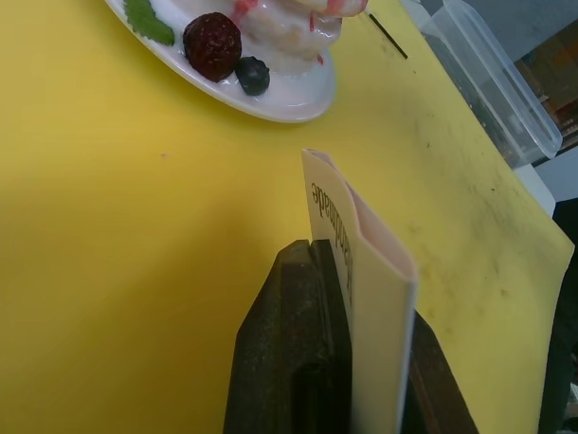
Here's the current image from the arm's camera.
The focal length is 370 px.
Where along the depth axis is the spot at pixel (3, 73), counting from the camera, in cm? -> That's 9.6cm.
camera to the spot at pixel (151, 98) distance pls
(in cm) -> It's 12.6cm away.
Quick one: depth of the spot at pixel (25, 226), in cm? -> It's about 8.4cm away.
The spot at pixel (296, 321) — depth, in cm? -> Maybe 6.3cm.
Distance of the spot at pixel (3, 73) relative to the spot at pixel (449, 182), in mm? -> Estimated: 258mm.
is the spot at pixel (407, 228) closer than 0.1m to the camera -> no
